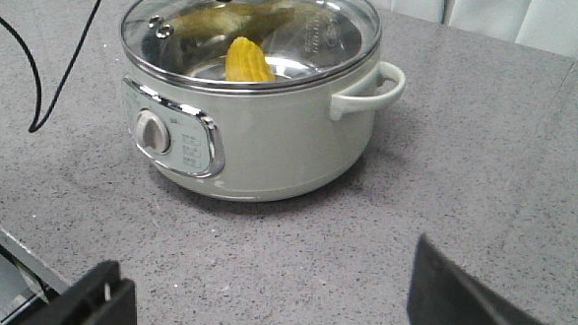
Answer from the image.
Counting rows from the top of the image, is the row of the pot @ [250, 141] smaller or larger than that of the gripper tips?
smaller

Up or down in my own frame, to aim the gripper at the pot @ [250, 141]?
down

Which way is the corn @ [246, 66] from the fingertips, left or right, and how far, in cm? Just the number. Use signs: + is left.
+1.9

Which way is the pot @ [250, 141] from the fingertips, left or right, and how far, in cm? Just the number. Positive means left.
+1.3

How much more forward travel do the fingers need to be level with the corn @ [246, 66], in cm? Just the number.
37.9

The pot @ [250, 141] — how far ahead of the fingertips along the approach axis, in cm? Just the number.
27.1

